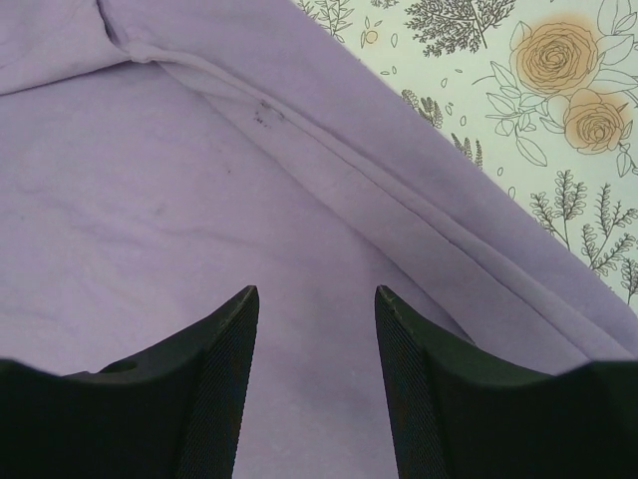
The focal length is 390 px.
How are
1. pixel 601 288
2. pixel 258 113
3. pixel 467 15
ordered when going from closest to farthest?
pixel 601 288, pixel 467 15, pixel 258 113

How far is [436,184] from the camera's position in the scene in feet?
0.72

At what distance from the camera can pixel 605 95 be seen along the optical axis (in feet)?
0.64

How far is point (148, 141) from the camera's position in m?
0.28

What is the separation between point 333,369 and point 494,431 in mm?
186

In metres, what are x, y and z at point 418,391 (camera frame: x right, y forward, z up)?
(0.021, 0.082, -0.031)

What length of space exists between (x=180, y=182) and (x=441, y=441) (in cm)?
24.3

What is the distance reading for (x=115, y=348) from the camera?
0.912ft

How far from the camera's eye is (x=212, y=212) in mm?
259

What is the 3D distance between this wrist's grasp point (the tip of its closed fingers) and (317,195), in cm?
10.2

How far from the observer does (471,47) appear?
215mm

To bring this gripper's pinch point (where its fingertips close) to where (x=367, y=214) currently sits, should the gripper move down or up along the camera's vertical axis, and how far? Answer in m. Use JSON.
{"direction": "up", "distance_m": 0.037}

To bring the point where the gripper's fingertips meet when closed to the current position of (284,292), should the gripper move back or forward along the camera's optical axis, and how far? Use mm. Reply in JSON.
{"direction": "forward", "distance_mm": 93}

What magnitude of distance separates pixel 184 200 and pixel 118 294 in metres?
0.09

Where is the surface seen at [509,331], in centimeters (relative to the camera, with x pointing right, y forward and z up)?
(10.0, 20.5, -4.6)

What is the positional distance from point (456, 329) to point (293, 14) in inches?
8.47

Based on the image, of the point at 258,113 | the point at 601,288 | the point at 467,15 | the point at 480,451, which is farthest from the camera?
the point at 258,113

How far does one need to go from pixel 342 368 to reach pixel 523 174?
14.7cm

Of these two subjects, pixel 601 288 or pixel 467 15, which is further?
pixel 467 15

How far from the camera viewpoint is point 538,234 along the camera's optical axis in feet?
0.66

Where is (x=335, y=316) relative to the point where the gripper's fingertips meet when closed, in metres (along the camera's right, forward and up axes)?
(0.011, 0.083, -0.024)

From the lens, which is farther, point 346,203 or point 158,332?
point 158,332

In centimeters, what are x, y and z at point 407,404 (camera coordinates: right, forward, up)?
(2.1, 9.3, -3.8)

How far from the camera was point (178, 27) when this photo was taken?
0.894 feet

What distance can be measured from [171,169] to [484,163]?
201mm

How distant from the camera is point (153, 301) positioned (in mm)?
269

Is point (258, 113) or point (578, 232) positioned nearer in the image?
point (578, 232)
